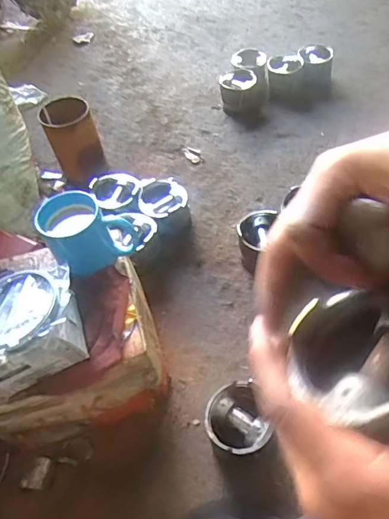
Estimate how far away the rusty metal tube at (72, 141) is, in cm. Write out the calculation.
Endpoints: (50, 101), (87, 186)
True span: about 19.7 cm
Span in the image = sqrt((87 - 50)^2 + (186 - 101)^2) = 93 px
Focal length: about 460 px
Distance = focal length * true span / span in the image = 460 * 19.7 / 93 = 97.4 cm
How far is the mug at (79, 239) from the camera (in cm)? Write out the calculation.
Endpoints: (58, 193), (111, 265)
True span: about 12.3 cm
Span in the image = sqrt((111 - 58)^2 + (265 - 193)^2) = 89 px
Distance = focal length * true span / span in the image = 460 * 12.3 / 89 = 63.6 cm
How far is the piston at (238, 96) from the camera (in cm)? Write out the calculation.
Endpoints: (241, 69), (241, 116)
True span: about 12.0 cm
Span in the image = 116 - 69 = 47 px
Distance = focal length * true span / span in the image = 460 * 12.0 / 47 = 117.4 cm
